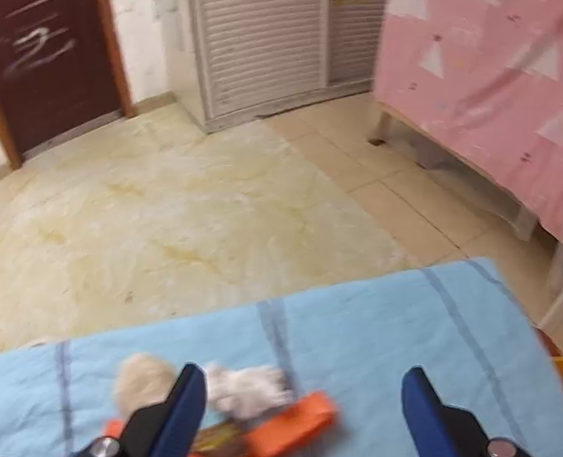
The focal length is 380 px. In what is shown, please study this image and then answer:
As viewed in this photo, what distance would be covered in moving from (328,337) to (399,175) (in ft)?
5.09

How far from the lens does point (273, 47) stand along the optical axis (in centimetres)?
192.6

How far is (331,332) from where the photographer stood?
1.058 feet

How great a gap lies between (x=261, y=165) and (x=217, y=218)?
1.304 feet

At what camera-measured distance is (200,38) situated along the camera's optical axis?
1687mm

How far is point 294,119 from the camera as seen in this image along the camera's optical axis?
2148 millimetres

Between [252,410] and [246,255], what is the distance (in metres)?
1.17

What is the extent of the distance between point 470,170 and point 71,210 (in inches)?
76.03

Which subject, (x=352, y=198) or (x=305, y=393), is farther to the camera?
(x=352, y=198)

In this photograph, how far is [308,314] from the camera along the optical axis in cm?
33.6

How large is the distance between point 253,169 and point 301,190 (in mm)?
275

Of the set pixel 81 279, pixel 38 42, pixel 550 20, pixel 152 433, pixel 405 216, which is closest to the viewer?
pixel 152 433

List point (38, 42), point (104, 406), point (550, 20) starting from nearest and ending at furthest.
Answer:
point (104, 406) → point (550, 20) → point (38, 42)

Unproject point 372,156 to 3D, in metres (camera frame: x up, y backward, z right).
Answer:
(0.365, -1.855, 0.446)

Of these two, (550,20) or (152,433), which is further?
(550,20)

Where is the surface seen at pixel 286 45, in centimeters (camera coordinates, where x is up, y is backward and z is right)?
(101.7, -195.3, 1.4)

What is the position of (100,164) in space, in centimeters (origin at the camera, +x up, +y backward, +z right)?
(38.1, -194.5, -99.5)

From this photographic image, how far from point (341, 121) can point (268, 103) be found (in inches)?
16.77

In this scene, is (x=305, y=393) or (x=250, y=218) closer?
(x=305, y=393)

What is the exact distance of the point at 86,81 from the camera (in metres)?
2.05

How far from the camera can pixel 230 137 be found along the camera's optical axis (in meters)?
2.02

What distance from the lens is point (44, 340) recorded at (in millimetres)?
1164

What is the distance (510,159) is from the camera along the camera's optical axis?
4.063 feet
